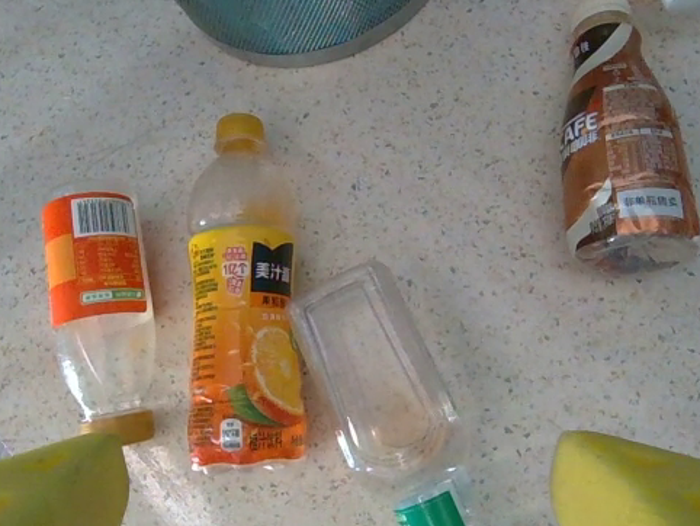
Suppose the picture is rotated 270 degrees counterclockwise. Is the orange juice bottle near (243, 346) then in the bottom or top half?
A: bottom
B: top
B
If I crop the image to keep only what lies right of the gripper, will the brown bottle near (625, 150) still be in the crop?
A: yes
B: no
A
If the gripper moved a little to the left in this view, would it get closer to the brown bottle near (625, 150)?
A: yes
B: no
B
